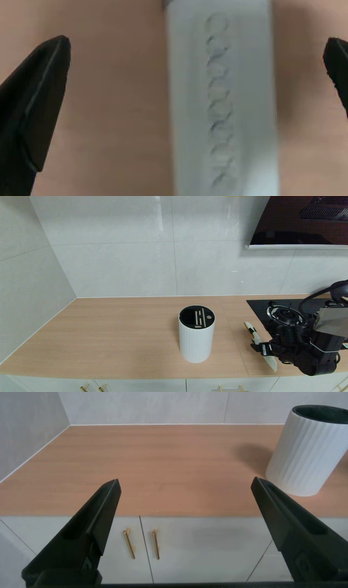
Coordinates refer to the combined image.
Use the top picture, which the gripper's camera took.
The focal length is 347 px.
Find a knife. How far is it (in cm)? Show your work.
Pixel: (223, 109)
Edge pixels: (168, 57), (273, 50)
Span in pixels = √((273 - 168)² + (57 - 50)²) = 105 px
True span ≈ 5.2 cm
Distance = focal length · true span / span in pixels = 347 · 5.2 / 105 = 17.2 cm
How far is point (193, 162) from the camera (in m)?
0.155
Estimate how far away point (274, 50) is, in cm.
17.5
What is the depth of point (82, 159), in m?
0.164
